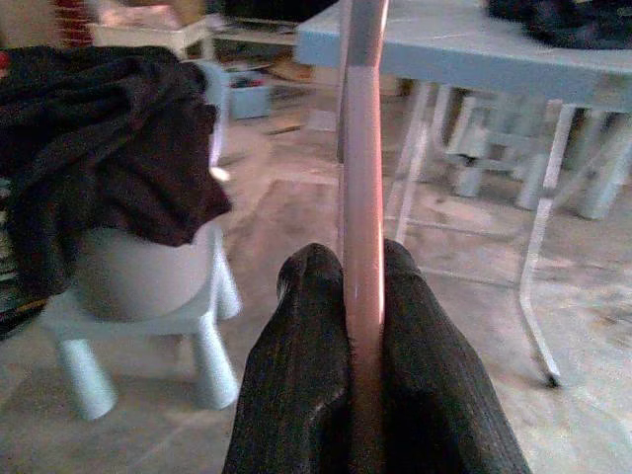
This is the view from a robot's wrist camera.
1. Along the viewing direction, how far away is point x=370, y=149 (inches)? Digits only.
2.9
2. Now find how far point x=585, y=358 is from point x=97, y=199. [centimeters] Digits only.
115.7
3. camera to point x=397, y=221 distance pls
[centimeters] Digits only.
102.7
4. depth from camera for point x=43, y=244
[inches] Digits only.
17.2
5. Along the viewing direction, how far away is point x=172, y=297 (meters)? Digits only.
0.692
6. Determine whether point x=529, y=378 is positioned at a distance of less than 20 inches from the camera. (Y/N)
N.
